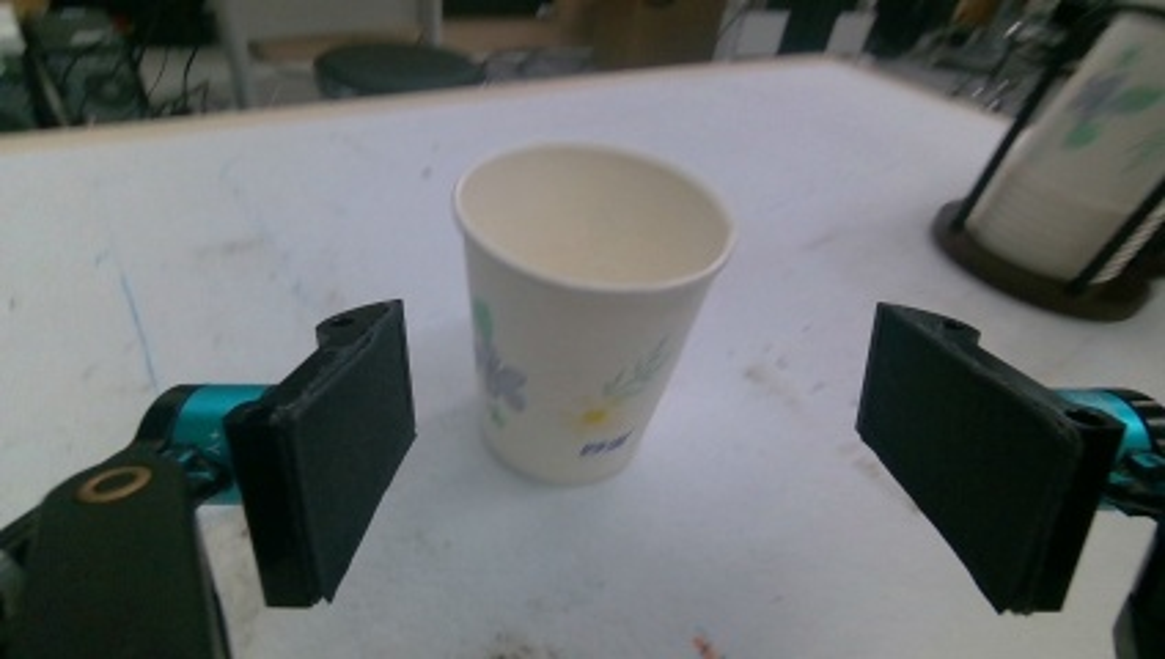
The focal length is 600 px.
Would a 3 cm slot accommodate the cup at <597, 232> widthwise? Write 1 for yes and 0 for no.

0

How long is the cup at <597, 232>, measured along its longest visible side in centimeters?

approx. 9.5 cm

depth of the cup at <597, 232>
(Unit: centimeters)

approx. 17.7 cm

